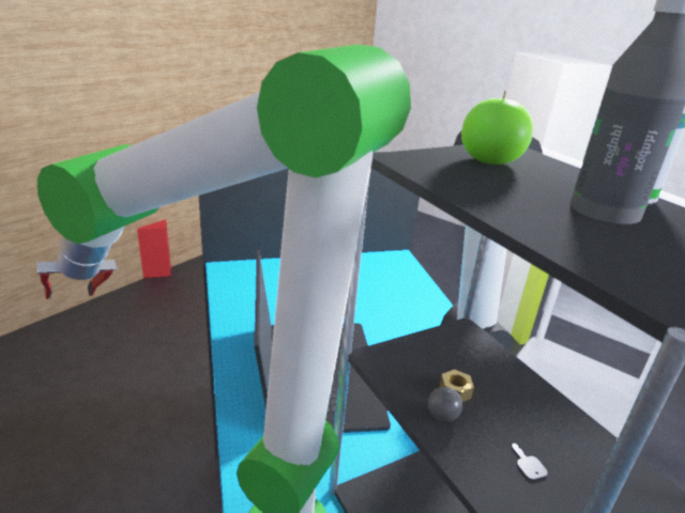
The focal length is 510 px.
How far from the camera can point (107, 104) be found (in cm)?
254.3

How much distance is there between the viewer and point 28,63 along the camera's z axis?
2204 millimetres

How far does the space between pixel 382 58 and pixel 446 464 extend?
447 millimetres

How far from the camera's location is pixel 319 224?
0.49 m

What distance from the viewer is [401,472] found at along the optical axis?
0.93 meters

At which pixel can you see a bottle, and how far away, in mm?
[638, 118], 430 mm

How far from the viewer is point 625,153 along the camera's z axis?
1.460 feet

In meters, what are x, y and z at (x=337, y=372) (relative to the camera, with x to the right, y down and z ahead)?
(-0.011, 0.265, 1.158)

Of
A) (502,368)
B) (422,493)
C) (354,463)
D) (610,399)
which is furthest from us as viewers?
(610,399)

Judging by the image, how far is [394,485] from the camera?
0.91m

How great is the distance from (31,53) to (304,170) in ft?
7.66

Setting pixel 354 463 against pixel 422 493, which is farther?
pixel 354 463

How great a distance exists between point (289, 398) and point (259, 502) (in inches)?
7.92

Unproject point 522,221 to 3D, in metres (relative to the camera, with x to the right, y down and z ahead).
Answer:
(0.163, -0.031, 0.460)

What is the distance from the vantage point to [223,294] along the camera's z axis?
56.19 inches

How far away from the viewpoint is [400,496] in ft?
2.91

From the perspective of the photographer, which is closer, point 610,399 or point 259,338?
point 259,338

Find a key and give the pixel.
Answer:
[530, 465]

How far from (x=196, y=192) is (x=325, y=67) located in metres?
0.24

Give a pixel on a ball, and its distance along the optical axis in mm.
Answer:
(445, 404), 621 mm
